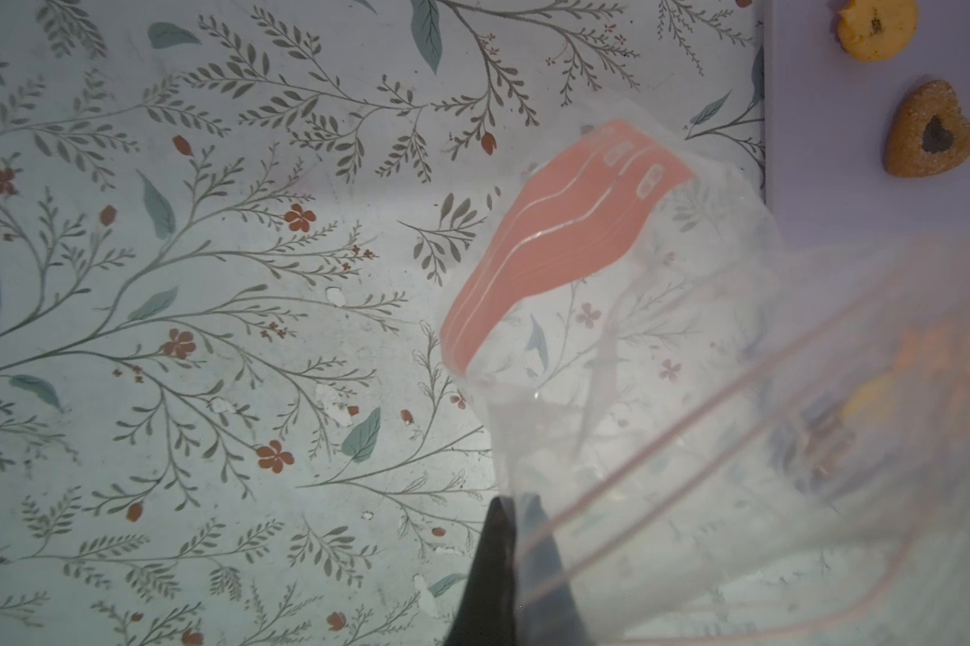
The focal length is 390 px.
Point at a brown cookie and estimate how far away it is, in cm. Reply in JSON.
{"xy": [931, 142], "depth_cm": 21.8}
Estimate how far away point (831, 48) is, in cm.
21.4
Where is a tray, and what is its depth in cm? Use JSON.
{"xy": [815, 135], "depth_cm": 22.0}
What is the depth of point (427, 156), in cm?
20.5
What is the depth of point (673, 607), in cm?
27.1
